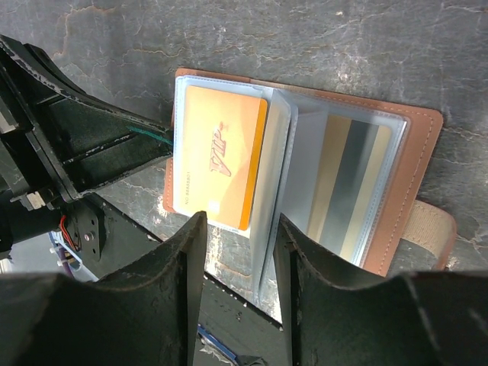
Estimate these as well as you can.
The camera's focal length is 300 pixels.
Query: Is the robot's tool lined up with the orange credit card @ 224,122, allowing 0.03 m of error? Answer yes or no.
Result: Yes.
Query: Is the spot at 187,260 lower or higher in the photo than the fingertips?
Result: Lower.
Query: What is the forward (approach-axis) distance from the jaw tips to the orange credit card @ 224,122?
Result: About 6 cm.
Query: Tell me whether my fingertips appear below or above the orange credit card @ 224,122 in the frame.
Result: Below.
